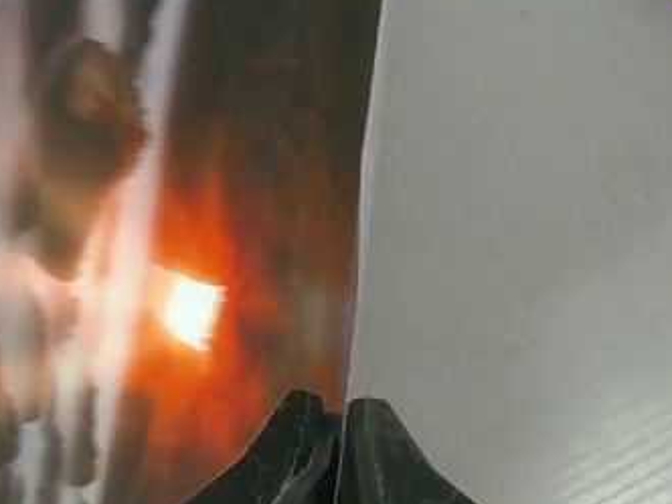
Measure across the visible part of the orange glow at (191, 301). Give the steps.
True size ≈ 2.0 cm
Opposite edges: (181, 341), (198, 279)
Size in pixels = sqrt((198 - 181)^2 + (341 - 279)^2) = 64 px
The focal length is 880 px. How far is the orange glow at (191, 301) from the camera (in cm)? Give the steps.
Depth = focal length * true size / size in pixels = 880 * 2.0 / 64 = 27.5 cm
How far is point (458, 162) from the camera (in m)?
0.228
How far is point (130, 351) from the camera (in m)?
0.278
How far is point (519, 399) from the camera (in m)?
0.235
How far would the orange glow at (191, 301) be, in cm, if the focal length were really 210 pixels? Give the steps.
Depth = focal length * true size / size in pixels = 210 * 2.0 / 64 = 6.6 cm
